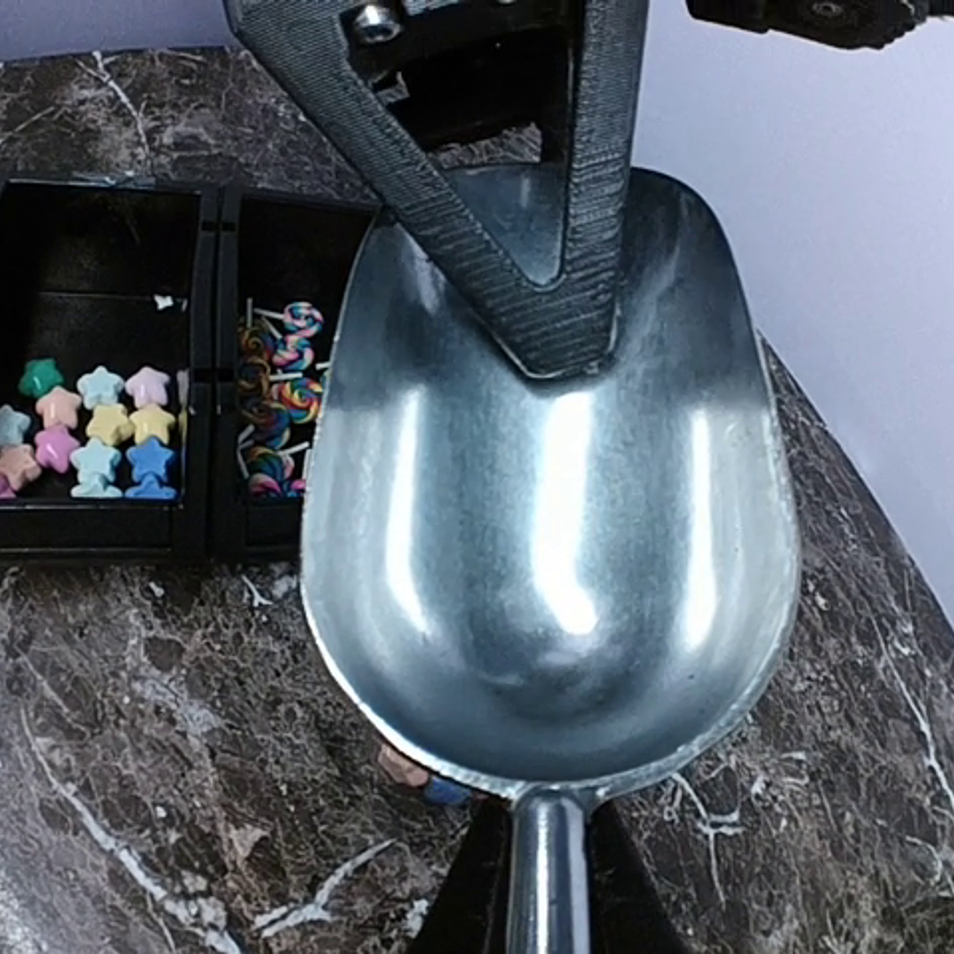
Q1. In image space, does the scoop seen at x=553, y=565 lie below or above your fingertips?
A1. Above.

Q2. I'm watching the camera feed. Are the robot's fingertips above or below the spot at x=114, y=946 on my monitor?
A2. Above.

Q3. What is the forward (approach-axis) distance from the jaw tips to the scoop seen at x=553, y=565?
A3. 3 centimeters.

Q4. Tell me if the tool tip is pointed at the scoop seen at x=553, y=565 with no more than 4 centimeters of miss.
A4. Yes.

